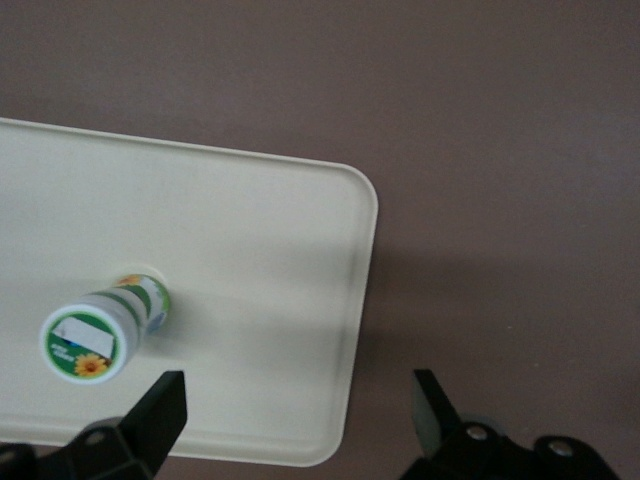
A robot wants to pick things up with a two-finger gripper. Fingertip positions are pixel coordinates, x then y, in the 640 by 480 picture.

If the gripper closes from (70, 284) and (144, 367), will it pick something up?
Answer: Yes

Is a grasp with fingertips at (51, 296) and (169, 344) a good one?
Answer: Yes

